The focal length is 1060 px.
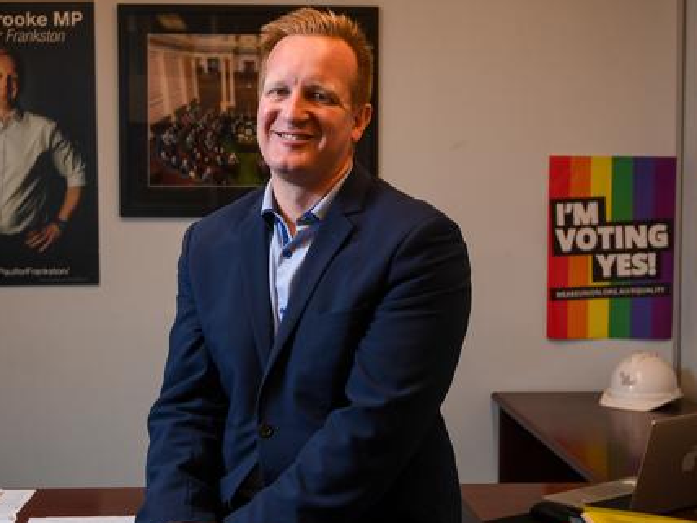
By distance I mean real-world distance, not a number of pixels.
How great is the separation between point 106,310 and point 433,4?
1.53 meters

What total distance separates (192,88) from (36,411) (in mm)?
1229

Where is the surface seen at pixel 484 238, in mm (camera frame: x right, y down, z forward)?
(468, -79, 3674)

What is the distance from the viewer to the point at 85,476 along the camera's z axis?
11.9 feet

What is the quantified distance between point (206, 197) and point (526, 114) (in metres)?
1.14

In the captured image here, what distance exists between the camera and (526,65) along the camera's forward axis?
3.65 meters

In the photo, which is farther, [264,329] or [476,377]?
[476,377]

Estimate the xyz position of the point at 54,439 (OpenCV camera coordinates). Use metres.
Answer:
(-1.01, 0.61, 3.62)

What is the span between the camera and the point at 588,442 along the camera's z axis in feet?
9.49

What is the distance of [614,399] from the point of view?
3443 millimetres

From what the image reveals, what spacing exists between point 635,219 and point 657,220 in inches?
2.9

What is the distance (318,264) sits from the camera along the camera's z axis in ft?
5.08

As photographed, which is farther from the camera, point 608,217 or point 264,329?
point 608,217

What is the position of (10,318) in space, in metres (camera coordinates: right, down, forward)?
(-1.16, 0.19, 3.59)

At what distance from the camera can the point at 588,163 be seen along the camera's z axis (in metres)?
3.67

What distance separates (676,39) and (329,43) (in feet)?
7.93

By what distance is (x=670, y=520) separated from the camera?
1.86 m

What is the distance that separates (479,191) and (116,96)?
1280 mm

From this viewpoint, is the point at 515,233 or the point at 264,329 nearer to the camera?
the point at 264,329

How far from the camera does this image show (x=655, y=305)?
3713 millimetres

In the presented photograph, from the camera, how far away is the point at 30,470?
11.9 feet
